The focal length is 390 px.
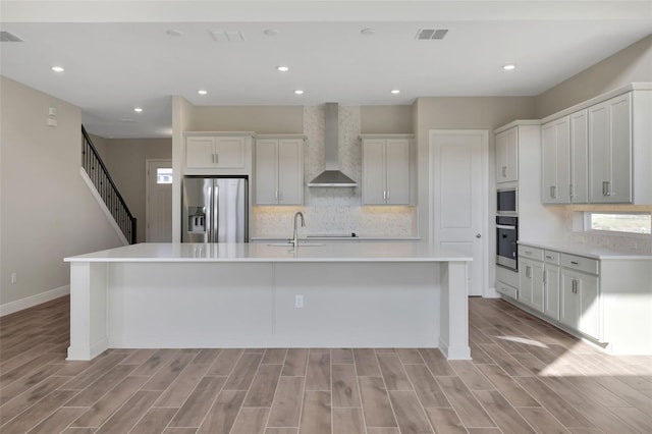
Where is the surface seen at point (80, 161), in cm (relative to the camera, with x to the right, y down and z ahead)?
(-388, -88, 613)

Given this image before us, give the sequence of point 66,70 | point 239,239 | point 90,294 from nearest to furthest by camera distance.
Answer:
point 90,294
point 66,70
point 239,239

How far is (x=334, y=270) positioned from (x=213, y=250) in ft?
3.74

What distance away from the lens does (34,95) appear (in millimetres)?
5117

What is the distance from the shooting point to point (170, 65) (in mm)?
4289

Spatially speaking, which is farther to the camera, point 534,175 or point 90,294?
point 534,175

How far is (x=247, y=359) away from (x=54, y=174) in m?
4.30

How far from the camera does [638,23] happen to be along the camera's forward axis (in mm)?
3309

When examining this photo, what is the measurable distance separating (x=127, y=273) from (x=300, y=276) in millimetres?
1553

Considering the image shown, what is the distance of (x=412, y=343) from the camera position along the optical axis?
3.47 metres

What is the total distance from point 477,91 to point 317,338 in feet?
13.0

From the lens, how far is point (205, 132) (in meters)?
5.61

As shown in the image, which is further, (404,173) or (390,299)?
(404,173)

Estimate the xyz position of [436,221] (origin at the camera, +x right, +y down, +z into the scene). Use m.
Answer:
(1.60, 0.07, 5.59)

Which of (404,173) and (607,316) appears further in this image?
(404,173)

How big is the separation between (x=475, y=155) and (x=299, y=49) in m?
3.09

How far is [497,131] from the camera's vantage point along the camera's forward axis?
546 centimetres

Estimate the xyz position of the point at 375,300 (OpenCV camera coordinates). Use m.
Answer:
(0.45, 0.75, 3.49)

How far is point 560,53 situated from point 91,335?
517 cm

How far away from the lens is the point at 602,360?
3.20m

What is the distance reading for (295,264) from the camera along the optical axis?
137 inches

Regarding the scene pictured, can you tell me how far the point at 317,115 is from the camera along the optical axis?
6.09m

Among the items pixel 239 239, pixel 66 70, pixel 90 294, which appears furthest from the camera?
pixel 239 239
